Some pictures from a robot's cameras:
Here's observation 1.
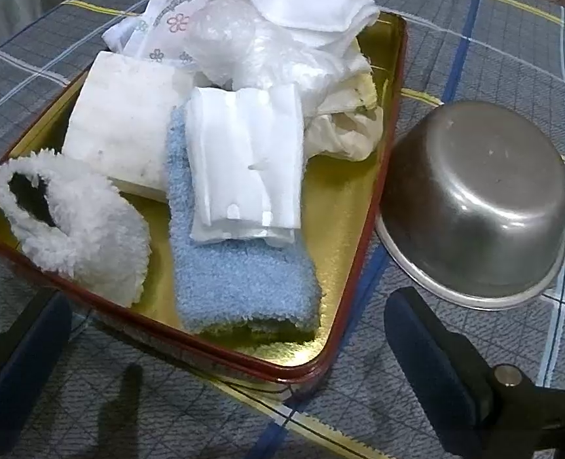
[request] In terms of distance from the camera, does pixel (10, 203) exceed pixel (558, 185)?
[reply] No
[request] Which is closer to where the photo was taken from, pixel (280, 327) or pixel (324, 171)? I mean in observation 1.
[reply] That would be pixel (280, 327).
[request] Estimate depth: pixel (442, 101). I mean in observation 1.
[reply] Roughly 0.259 m from the viewpoint.
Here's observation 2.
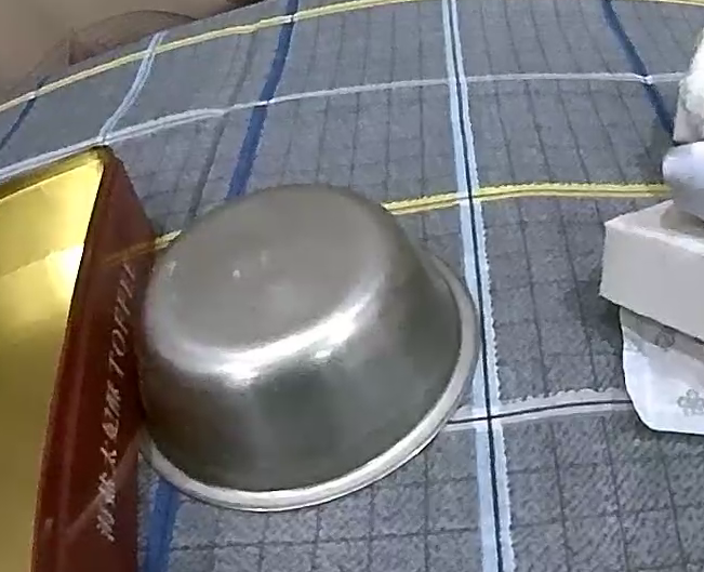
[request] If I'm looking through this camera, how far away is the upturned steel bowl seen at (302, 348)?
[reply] The camera is 0.186 m from the upturned steel bowl seen at (302, 348).
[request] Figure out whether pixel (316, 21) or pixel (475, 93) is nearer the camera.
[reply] Pixel (475, 93) is closer.
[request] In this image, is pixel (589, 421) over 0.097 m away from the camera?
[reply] Yes
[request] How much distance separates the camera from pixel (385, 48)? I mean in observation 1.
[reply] It's 0.251 m away.
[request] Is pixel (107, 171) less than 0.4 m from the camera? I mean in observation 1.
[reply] Yes
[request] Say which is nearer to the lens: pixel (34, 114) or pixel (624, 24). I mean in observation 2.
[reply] Pixel (624, 24) is nearer.
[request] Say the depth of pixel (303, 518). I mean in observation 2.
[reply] Pixel (303, 518) sits about 0.188 m away.
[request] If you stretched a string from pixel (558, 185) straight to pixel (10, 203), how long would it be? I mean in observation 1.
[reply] Best guess: 0.244 m.
